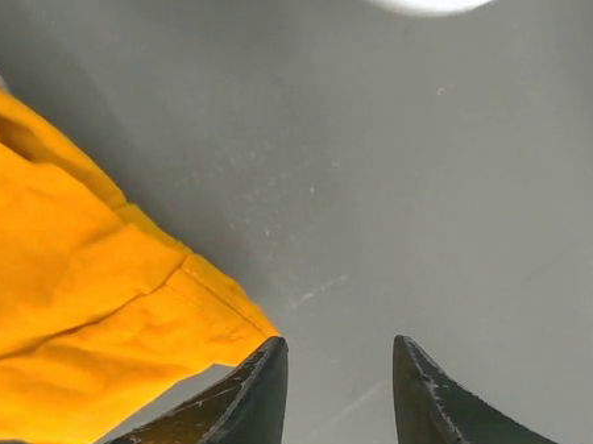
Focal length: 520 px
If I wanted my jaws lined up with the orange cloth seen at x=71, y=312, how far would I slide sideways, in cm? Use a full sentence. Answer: Taken left-right from the claw, the orange cloth seen at x=71, y=312 is located 8.1 centimeters to the left.
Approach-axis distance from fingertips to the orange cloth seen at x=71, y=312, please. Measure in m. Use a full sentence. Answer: The remaining forward travel before the fingers are even with the orange cloth seen at x=71, y=312 is 0.011 meters.
